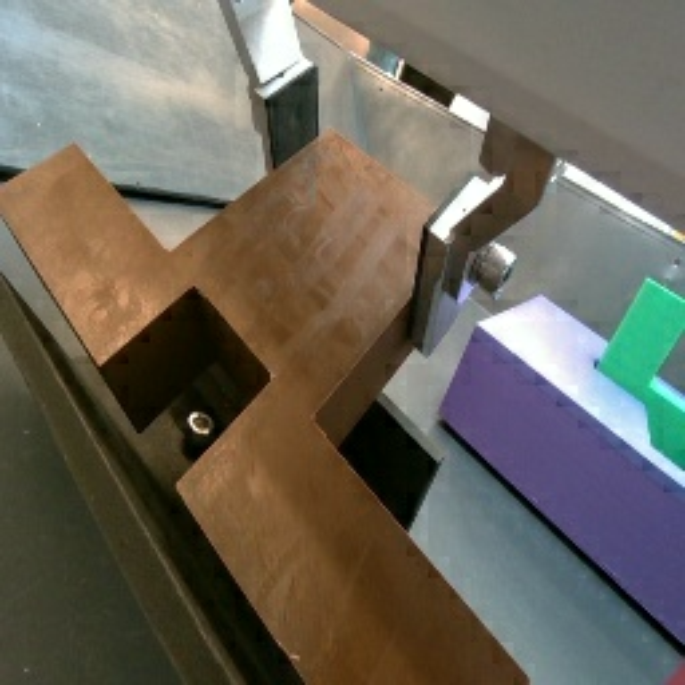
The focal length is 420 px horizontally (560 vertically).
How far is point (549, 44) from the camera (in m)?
0.06
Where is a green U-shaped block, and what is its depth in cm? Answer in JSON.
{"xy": [654, 322], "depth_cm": 27.3}
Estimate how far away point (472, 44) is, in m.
0.07
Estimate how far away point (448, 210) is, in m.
0.11
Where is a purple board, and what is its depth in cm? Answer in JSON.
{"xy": [525, 392], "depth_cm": 22.8}
